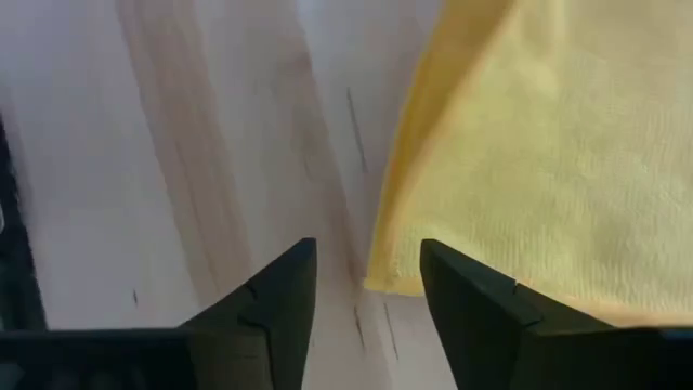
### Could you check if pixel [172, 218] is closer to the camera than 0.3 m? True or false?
True

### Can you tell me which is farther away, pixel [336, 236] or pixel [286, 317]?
pixel [336, 236]

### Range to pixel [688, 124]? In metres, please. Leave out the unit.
0.134

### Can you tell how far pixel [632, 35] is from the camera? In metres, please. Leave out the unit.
0.135

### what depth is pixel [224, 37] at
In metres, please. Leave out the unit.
0.148

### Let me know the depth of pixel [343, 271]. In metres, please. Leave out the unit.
0.142

